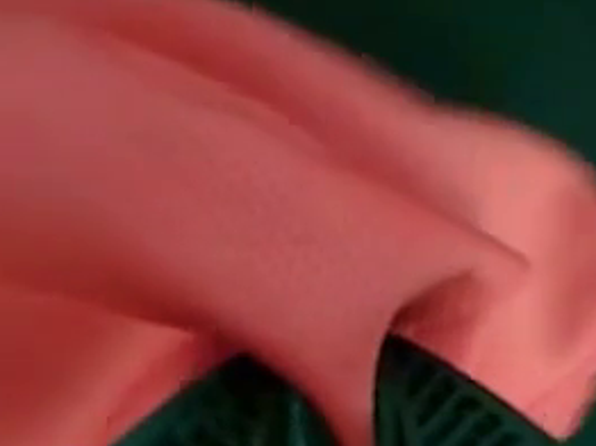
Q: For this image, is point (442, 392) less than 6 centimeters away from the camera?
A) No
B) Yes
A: A) No
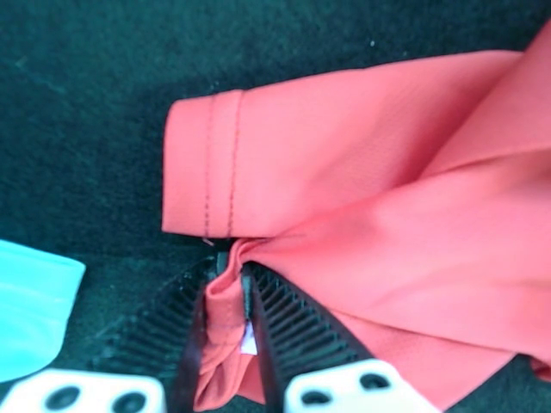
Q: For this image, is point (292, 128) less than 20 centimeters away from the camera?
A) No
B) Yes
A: B) Yes
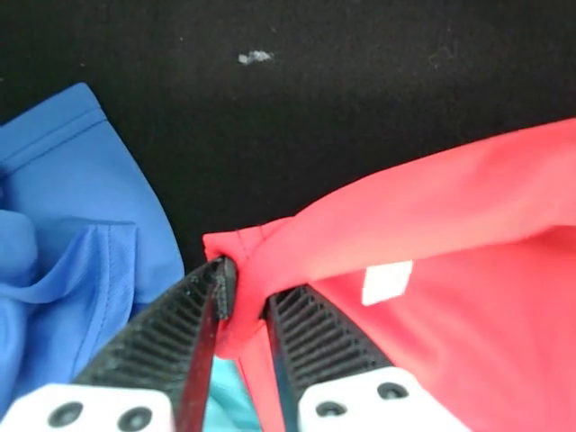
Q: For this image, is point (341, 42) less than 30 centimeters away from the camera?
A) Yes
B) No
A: A) Yes
